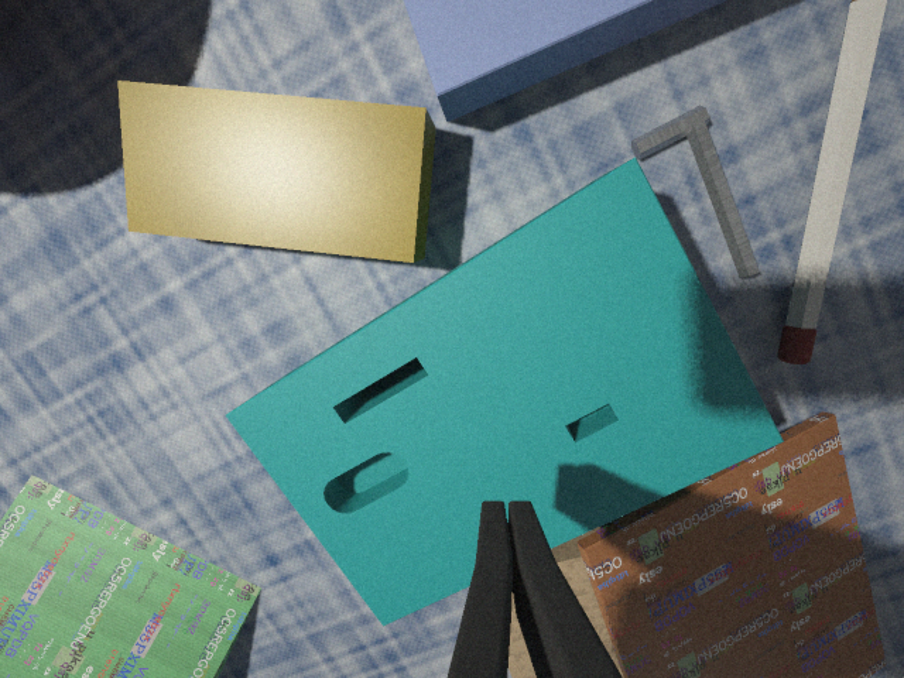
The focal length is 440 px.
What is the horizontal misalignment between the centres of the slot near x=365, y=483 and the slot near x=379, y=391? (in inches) 1.2
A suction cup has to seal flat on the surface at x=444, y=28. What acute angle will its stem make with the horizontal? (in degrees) 90
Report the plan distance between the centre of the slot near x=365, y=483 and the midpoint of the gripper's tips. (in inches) 1.7
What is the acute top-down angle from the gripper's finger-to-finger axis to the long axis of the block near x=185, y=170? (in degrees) 7
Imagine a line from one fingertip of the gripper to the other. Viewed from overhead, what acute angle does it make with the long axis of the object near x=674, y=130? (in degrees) 64
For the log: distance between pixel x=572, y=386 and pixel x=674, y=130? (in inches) 3.5
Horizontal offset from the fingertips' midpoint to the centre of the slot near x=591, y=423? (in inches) 1.1
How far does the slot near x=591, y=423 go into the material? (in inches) 0.4
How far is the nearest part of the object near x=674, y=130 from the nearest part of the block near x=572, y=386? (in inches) 0.5
